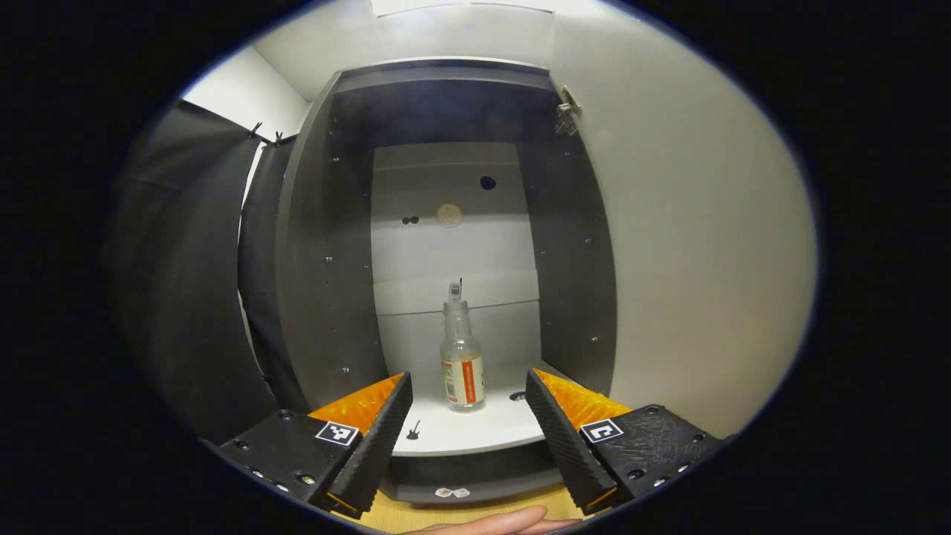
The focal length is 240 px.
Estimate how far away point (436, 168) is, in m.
0.558
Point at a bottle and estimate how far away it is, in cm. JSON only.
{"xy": [461, 348], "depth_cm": 33.3}
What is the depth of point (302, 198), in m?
0.203
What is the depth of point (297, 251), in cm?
20.0
